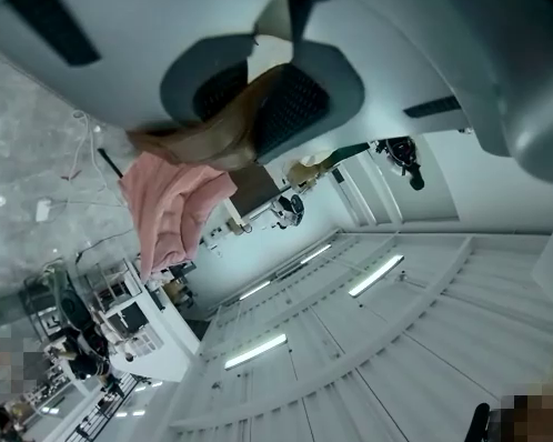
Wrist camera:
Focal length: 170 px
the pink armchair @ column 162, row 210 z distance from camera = 69 centimeters
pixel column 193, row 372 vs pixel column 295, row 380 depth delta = 67 centimeters
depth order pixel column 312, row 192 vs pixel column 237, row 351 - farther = pixel column 312, row 192
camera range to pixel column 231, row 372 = 225 centimeters
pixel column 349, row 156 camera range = 327 centimeters
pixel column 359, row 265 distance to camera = 360 centimeters
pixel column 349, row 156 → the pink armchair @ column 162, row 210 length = 352 centimeters
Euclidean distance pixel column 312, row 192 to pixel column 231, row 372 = 482 centimeters
